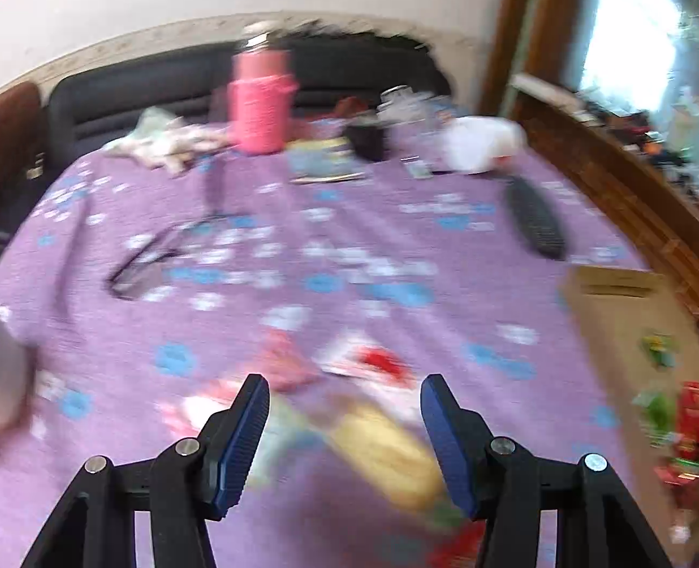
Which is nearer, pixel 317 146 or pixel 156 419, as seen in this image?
pixel 156 419

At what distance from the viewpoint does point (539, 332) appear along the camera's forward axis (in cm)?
25.6

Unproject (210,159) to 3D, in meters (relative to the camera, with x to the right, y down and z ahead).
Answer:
(-0.184, -0.168, 0.395)

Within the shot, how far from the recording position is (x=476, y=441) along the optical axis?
75mm

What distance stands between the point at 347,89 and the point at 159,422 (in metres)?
1.381

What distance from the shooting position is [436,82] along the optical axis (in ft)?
4.194

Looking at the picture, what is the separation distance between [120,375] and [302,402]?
131mm

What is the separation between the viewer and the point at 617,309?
291 millimetres

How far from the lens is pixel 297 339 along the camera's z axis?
0.226 meters

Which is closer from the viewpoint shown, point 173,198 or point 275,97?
point 173,198

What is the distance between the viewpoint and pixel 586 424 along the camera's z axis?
195 mm

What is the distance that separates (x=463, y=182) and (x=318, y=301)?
30.2 cm

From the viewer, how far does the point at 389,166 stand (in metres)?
0.437

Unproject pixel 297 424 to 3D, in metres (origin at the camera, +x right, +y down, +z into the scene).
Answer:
(-0.031, 0.084, 0.185)

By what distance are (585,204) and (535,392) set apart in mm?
418

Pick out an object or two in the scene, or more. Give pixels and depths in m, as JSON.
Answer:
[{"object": "purple flowered tablecloth", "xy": [294, 233], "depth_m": 0.304}, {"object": "yellow packet", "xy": [388, 452], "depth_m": 0.170}]

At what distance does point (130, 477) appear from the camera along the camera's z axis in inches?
2.49

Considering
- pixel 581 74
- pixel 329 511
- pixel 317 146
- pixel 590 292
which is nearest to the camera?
pixel 329 511
